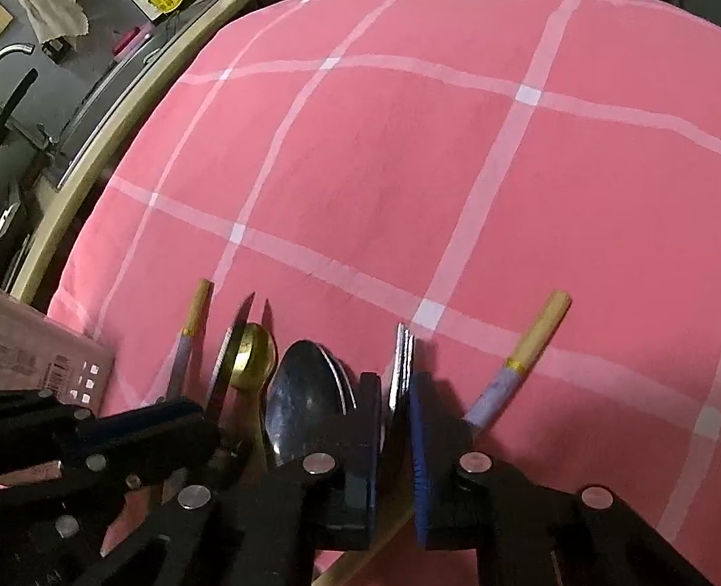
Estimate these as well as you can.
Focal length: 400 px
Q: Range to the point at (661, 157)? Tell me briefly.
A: Along the camera's viewing axis, the point at (661, 157) is 0.111 m out.
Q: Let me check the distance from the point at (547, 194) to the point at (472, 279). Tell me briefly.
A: A string stretched from the point at (547, 194) to the point at (472, 279) would measure 0.042 m.
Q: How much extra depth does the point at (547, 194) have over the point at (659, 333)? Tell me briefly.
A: The point at (547, 194) sits deeper in the scene than the point at (659, 333), by 0.032 m.
